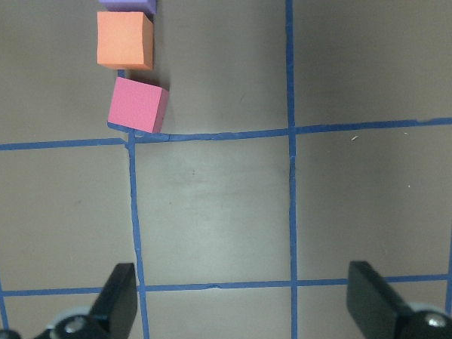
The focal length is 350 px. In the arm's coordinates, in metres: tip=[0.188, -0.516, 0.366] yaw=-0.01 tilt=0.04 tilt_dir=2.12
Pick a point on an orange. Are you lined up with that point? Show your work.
Orange: at (125, 40)
Spot straight below the gripper: (235, 163)
Offset right in the image ≈ -0.136 m
Offset up in the image ≈ 0.163 m
Image right, in the arm's axes = (cos(yaw), sin(yaw)) = (cos(-0.01), sin(-0.01)) = (1.000, -0.010)
Image up, in the arm's axes = (-sin(yaw), cos(yaw)) = (0.010, 1.000)
Move = offset right · image right + offset up · image up = -0.136 · (1.000, -0.010) + 0.163 · (0.010, 1.000) = (-0.134, 0.164) m
Goal = tip + move = (0.188, -0.516) + (-0.134, 0.164) = (0.054, -0.352) m
Length of the move = √((-0.134)² + 0.164²) = 0.212 m
Lined up (within 0.02 m)? 0.212 ≥ 0.02, so no
